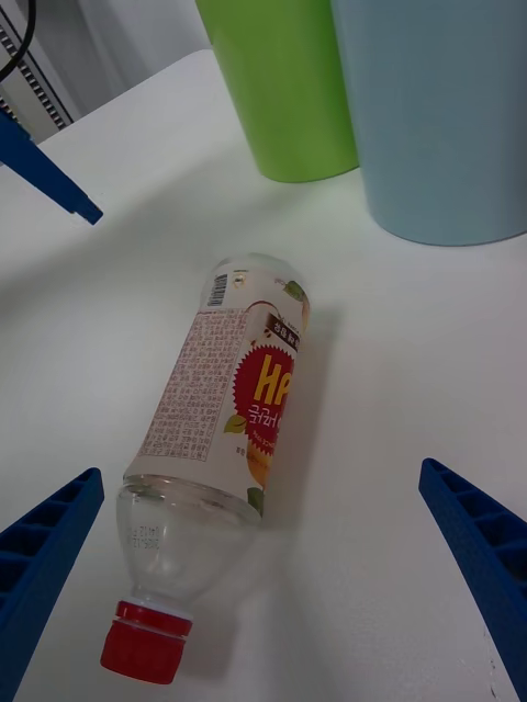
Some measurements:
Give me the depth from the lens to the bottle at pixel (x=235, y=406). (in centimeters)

20.1

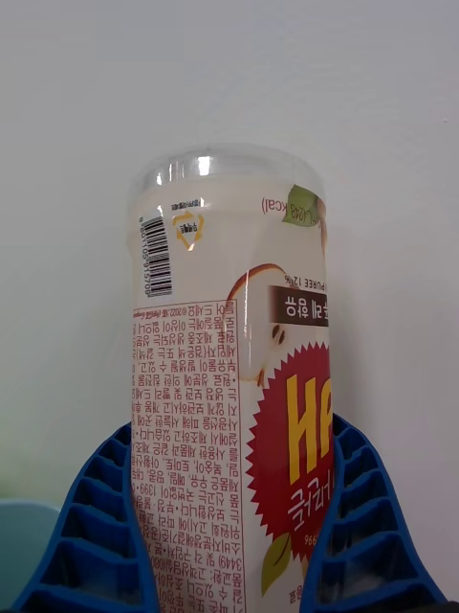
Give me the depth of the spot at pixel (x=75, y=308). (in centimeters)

28.3

